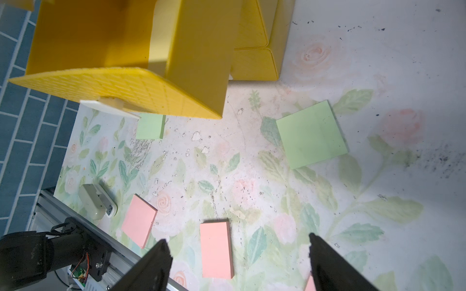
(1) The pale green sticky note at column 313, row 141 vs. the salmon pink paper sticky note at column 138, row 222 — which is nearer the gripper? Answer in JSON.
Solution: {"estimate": "pale green sticky note"}
